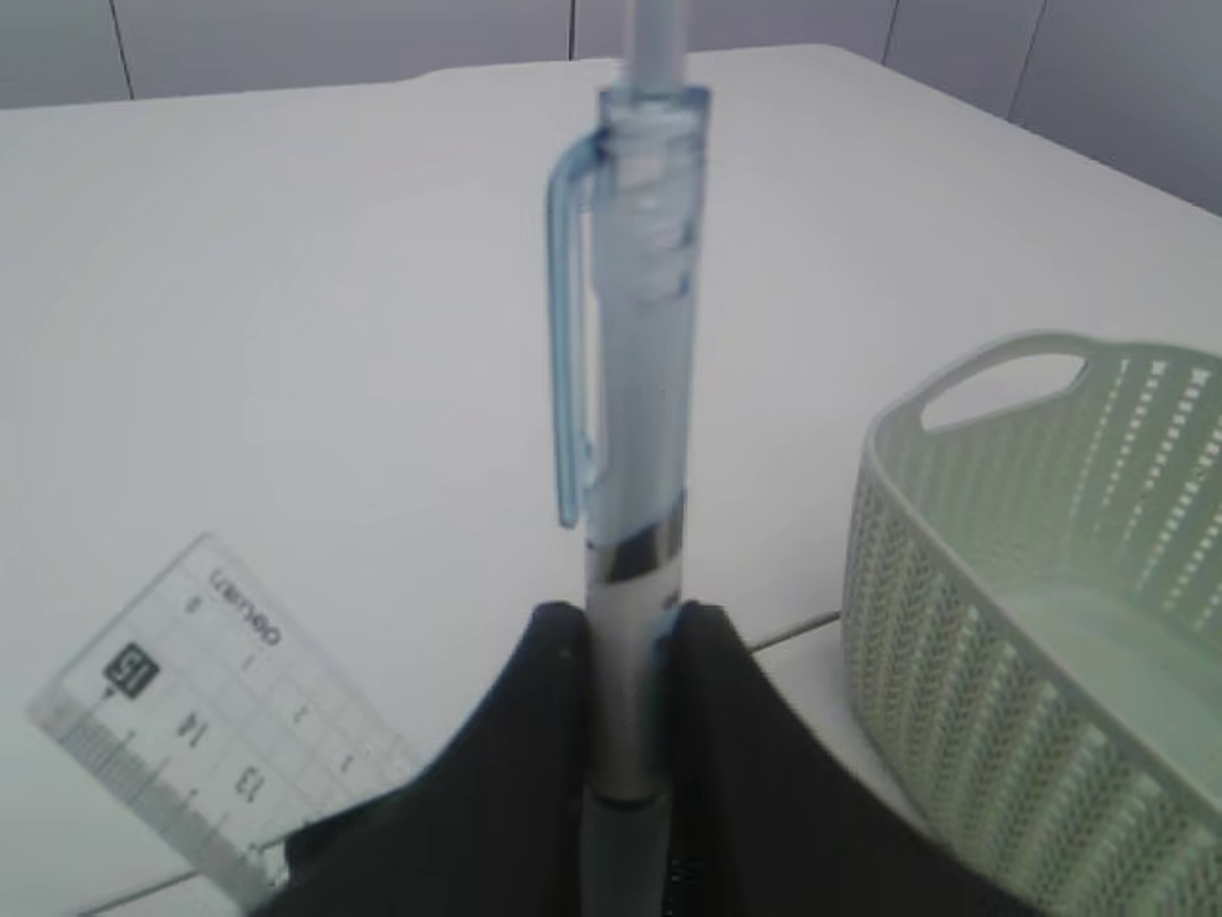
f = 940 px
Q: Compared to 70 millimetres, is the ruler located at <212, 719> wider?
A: No.
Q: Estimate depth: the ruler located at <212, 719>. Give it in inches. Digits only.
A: 4.6
